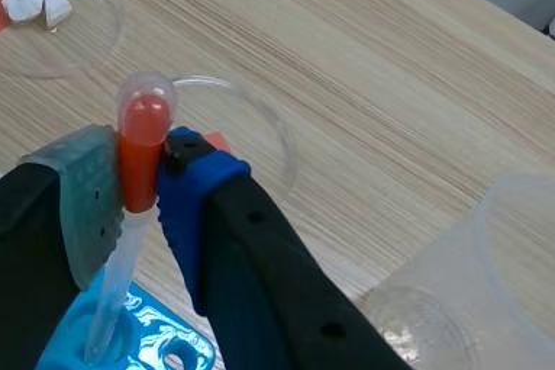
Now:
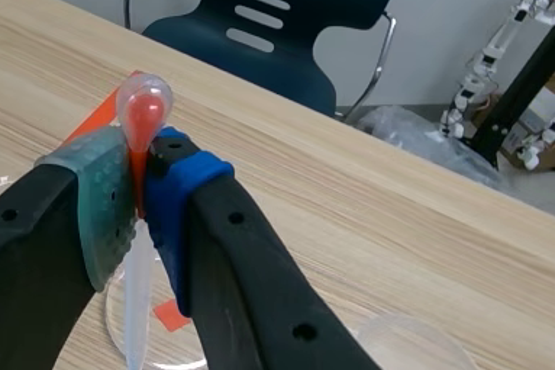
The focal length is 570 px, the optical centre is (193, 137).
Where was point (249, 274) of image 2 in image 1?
on the gripper
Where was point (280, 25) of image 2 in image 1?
out of view
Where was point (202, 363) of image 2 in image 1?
hidden
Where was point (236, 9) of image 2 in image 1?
out of view
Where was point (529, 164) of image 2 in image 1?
out of view
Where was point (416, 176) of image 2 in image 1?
[538, 55]
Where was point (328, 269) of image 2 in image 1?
[418, 137]
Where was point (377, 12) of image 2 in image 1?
out of view
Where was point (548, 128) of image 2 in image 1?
out of view
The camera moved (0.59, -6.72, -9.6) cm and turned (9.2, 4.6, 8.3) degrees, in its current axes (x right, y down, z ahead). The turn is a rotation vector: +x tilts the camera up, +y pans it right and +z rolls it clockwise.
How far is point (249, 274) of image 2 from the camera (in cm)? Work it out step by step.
Same point in image 1: it moves with the camera, so can't triangulate
Depth by eye ≈ 7.4 cm
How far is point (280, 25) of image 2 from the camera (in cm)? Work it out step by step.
Same point in image 1: out of view, so can't triangulate
Depth by eye ≈ 121.0 cm
